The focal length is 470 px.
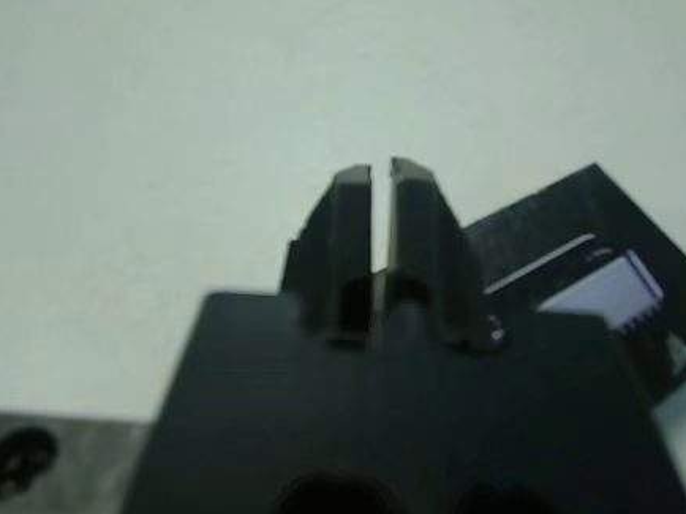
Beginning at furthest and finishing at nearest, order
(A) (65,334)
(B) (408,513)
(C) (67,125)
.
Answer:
(C) (67,125)
(A) (65,334)
(B) (408,513)

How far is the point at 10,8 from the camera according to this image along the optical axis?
193 mm

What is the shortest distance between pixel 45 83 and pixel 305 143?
100mm

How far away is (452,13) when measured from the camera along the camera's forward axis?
193mm

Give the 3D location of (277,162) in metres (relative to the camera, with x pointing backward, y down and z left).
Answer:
(-0.156, -0.032, 0.022)

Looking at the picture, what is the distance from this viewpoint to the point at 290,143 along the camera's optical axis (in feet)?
0.526

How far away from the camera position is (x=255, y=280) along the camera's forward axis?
0.446 feet

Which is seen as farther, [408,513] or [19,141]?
[19,141]

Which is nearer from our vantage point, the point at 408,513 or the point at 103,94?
the point at 408,513

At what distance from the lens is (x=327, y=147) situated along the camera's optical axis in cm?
15.9

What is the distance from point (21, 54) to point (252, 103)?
93 mm

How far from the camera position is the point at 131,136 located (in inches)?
6.36

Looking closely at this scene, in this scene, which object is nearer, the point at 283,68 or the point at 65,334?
the point at 65,334

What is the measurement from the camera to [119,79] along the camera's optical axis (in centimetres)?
17.4

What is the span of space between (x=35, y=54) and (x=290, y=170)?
114 mm

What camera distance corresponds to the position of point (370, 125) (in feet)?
0.538

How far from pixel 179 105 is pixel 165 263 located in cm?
6.4

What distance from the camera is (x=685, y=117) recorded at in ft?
0.540

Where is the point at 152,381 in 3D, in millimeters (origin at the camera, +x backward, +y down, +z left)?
(-123, 31, 47)

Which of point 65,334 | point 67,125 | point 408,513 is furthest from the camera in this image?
point 67,125

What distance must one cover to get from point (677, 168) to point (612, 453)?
0.491 ft

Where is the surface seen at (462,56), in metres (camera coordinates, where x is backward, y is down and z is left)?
(-0.181, -0.082, -0.048)

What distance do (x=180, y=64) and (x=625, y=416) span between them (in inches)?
7.20
